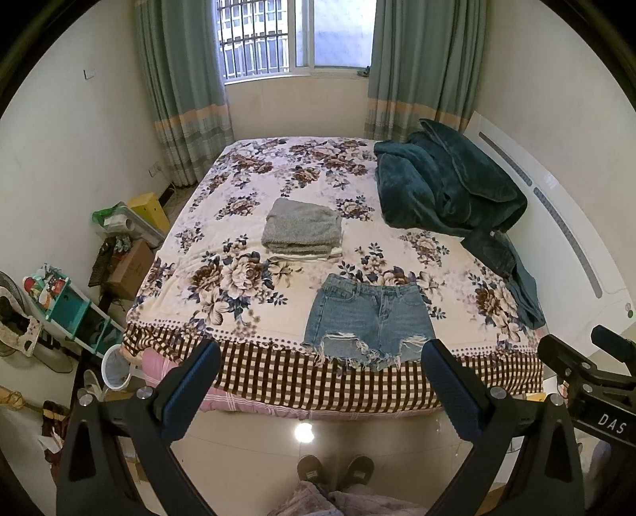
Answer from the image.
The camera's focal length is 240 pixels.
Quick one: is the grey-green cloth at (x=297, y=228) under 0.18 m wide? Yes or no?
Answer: no
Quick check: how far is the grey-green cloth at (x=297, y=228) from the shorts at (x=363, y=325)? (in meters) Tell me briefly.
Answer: It's about 0.440 m.
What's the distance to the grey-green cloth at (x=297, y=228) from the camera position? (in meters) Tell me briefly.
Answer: The depth is 0.935 m.
